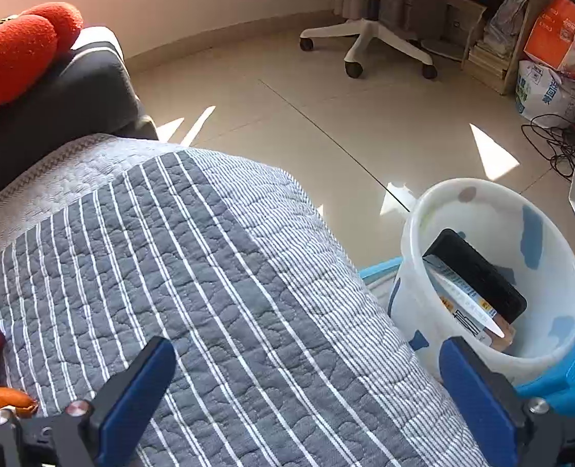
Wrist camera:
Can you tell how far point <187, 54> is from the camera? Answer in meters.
Somewhere near 1.272m.
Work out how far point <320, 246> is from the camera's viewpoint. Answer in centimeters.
Roughly 27.2cm from the viewpoint.
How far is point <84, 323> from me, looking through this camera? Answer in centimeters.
About 23.3cm from the camera.
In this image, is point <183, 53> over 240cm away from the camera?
No.
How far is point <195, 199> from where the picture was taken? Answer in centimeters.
Maybe 30.7cm.
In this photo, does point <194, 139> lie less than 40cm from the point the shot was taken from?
No.
